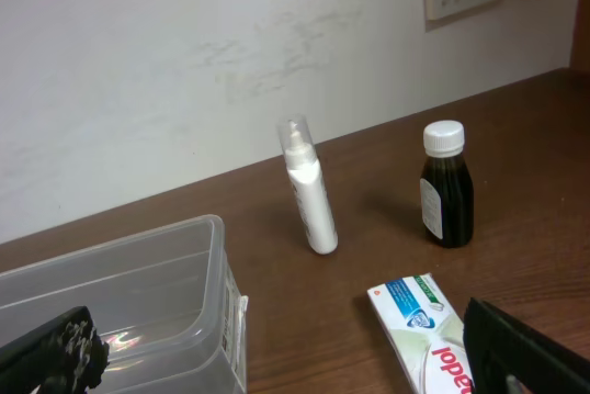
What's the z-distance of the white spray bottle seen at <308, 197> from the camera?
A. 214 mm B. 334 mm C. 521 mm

B.

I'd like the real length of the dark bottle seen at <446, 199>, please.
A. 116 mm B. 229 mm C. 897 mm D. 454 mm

A.

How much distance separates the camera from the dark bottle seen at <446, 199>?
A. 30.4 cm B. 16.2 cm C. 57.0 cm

A.

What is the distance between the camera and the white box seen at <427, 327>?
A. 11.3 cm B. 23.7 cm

B.

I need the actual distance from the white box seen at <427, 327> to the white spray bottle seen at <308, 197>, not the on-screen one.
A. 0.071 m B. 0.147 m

B.

